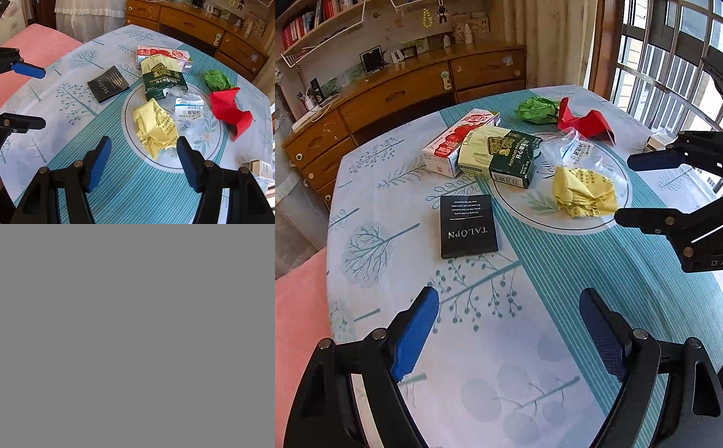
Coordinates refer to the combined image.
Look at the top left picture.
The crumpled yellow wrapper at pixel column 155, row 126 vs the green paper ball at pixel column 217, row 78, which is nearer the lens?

crumpled yellow wrapper

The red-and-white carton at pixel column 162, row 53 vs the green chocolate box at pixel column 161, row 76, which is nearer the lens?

green chocolate box

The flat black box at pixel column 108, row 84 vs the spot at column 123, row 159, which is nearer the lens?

spot at column 123, row 159

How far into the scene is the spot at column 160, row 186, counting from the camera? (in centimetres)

16.8

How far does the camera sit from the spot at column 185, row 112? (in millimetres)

204

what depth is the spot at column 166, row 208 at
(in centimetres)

14.8

